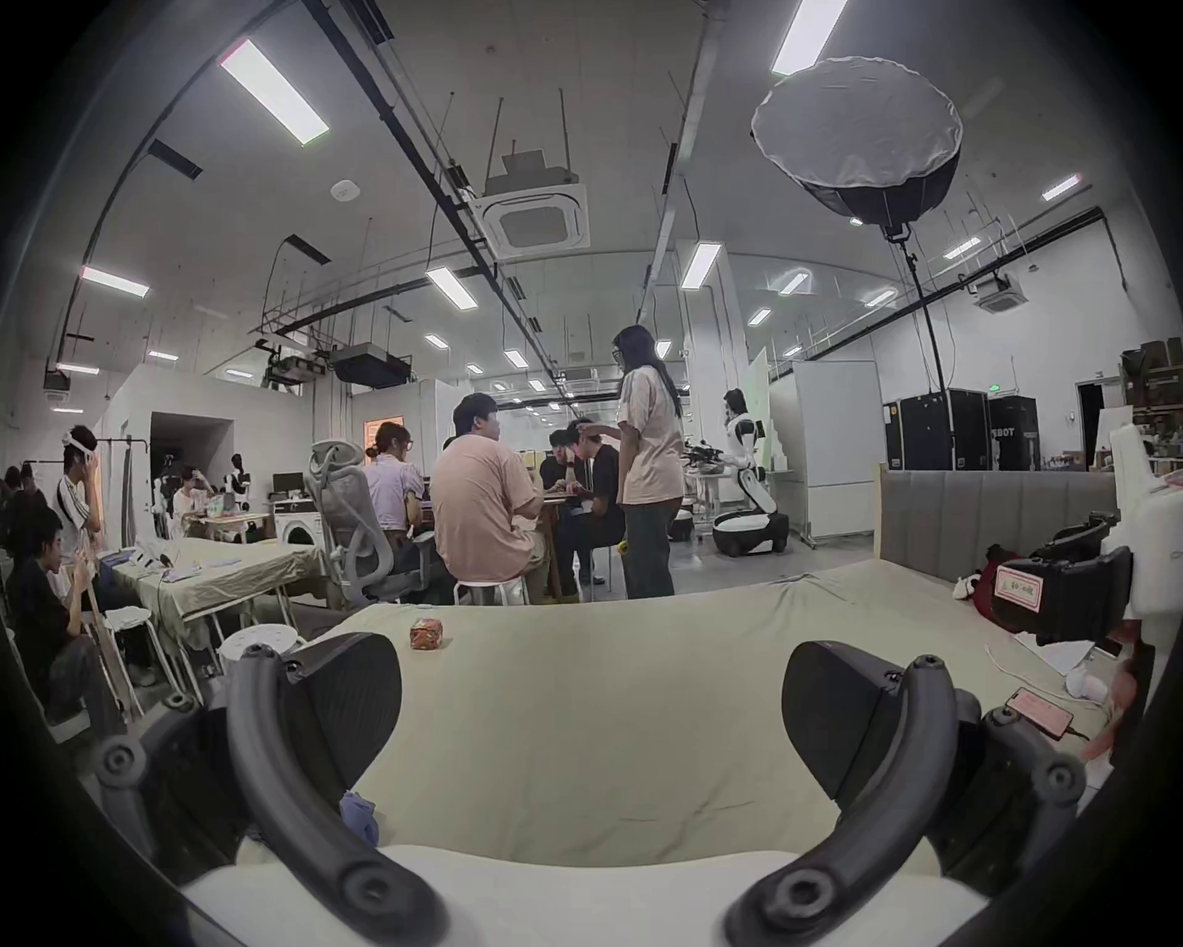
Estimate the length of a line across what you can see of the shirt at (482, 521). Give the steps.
True size ~ 62.8 cm
Edges: (481, 581), (485, 437)
Size in pixels = sqrt((485 - 481)**2 + (581 - 437)**2) = 144 px
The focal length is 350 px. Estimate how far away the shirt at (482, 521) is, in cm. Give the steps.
Distance from the camera = focal length * true size / size in pixels = 350 * 62.8 / 144 = 152.6 cm
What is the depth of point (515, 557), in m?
1.480
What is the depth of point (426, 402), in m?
5.753
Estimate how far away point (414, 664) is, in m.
0.710
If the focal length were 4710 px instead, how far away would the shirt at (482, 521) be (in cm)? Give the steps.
Distance from the camera = focal length * true size / size in pixels = 4710 * 62.8 / 144 = 2054.1 cm
